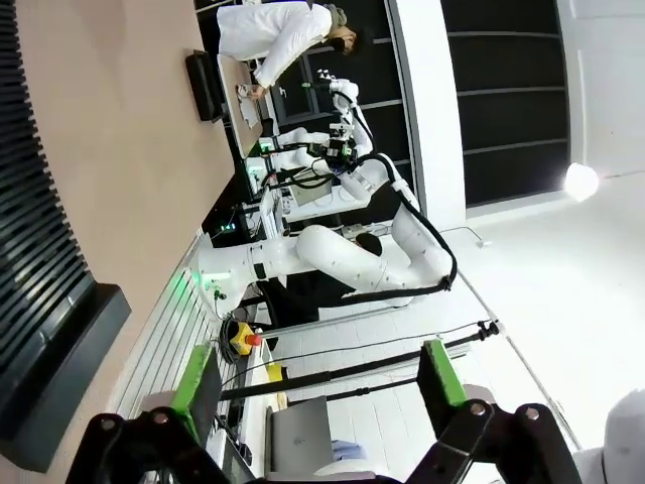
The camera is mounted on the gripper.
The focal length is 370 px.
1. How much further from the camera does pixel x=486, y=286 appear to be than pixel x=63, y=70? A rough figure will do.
3.6 metres
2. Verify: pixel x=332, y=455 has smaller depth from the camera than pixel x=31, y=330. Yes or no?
no
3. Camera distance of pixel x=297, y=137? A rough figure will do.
2.8 metres
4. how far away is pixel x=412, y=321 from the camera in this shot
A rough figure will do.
3.8 metres
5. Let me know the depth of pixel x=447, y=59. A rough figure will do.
4.2 metres
